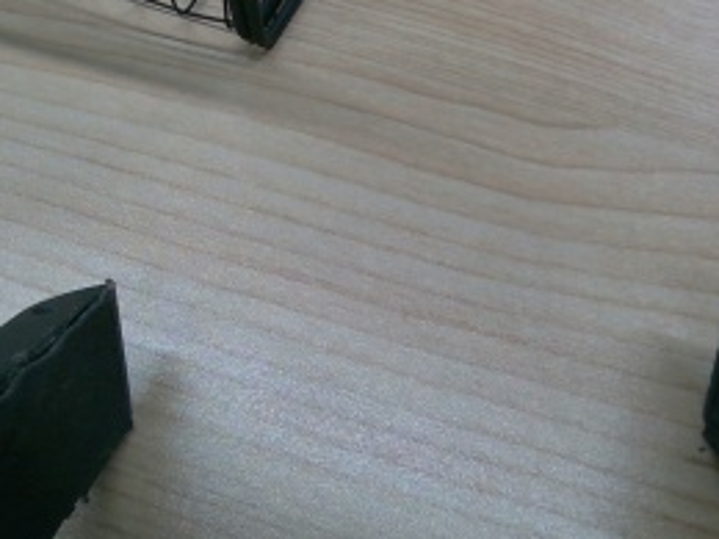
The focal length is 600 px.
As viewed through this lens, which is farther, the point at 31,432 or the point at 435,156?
the point at 435,156

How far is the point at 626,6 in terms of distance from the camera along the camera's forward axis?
0.137 metres

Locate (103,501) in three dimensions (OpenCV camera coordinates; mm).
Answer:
(-39, 35, 91)

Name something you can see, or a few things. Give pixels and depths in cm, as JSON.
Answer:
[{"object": "bare wooden table", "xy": [443, 214], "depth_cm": 11.3}]

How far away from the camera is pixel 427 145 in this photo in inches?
4.72

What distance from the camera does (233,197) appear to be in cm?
11.5

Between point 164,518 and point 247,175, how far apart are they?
0.205 ft

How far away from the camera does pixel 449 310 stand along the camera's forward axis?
0.341ft

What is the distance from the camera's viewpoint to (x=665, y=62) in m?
0.130

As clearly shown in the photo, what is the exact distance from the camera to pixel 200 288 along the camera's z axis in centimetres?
10.6

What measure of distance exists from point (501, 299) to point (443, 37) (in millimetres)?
64

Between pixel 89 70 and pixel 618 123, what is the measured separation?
0.112m

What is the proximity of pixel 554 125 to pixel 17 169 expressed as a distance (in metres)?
0.108

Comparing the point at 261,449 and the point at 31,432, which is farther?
the point at 261,449

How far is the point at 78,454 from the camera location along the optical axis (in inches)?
2.93

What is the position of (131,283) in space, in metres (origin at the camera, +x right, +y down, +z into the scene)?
(-0.041, 0.002, 0.107)

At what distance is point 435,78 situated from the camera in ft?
0.419

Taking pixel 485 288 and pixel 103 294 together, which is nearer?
pixel 103 294
